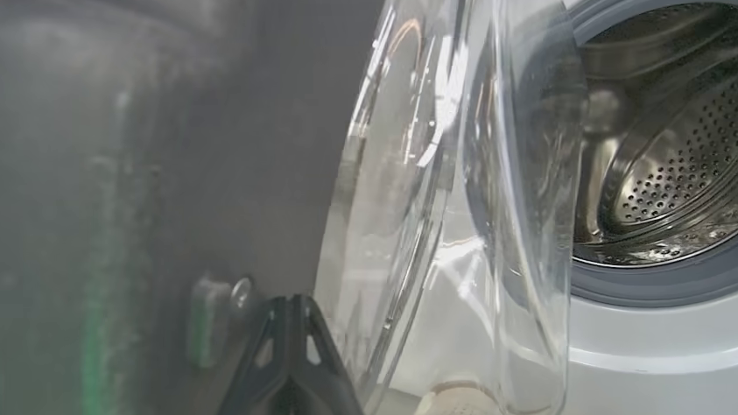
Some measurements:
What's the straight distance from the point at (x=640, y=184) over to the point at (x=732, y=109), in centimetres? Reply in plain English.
As the crow flies, the point at (x=640, y=184) to the point at (x=732, y=109) is 14.5 cm.
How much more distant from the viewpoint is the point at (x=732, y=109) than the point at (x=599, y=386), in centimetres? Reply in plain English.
The range offset of the point at (x=732, y=109) beyond the point at (x=599, y=386) is 12.0 cm.
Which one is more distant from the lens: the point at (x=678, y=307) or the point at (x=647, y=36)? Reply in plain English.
Of the point at (x=678, y=307) and the point at (x=647, y=36), the more remote from the camera is the point at (x=647, y=36).
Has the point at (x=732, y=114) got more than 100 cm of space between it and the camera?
No.
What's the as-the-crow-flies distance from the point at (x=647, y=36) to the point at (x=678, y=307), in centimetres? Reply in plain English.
The point at (x=678, y=307) lies at a distance from the point at (x=647, y=36) of about 34.5 cm.
